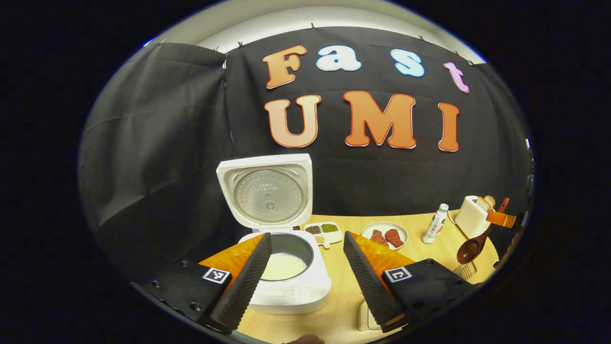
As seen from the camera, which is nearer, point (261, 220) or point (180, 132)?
point (261, 220)

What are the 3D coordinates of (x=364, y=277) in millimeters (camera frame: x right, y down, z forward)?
(41, 81, 75)

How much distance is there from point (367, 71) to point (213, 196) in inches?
44.85

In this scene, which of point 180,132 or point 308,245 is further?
point 180,132

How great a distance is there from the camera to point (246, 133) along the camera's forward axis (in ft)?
3.051

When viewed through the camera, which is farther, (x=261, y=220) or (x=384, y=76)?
(x=384, y=76)

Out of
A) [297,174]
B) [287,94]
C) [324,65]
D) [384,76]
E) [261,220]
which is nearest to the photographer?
[297,174]

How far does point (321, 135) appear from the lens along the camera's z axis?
0.725 m

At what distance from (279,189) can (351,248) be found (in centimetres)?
29.6

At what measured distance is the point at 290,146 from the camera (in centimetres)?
82.2

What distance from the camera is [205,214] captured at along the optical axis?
702mm

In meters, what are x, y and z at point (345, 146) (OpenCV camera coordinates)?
(0.193, -0.145, 0.689)

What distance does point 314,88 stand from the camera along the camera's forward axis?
66.8 centimetres

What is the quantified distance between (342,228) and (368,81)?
0.795 meters

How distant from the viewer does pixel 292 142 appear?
2.652 ft

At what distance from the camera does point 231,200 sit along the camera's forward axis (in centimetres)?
38.9

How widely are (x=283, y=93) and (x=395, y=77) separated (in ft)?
1.996

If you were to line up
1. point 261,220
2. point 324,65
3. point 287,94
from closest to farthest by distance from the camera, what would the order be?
point 261,220 → point 324,65 → point 287,94

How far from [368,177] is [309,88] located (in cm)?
59.4

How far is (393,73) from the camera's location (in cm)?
49.5

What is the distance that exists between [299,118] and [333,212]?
59.9 centimetres

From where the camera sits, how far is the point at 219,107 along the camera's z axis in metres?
0.815

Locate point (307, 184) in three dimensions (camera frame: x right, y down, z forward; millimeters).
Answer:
(7, 30, 376)
